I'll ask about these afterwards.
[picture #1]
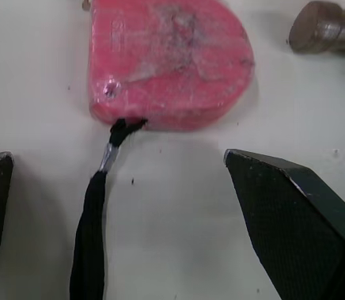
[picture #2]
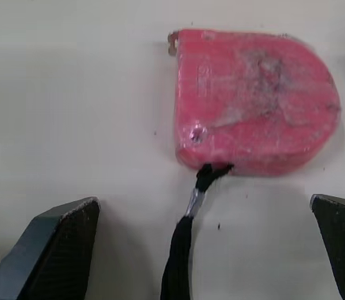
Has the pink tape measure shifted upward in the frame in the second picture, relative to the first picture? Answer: No
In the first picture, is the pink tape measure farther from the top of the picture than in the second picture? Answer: No
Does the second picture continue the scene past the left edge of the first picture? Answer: Yes
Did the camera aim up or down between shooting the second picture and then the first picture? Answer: Down
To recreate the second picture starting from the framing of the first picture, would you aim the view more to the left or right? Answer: Left
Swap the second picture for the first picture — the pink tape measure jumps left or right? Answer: Left
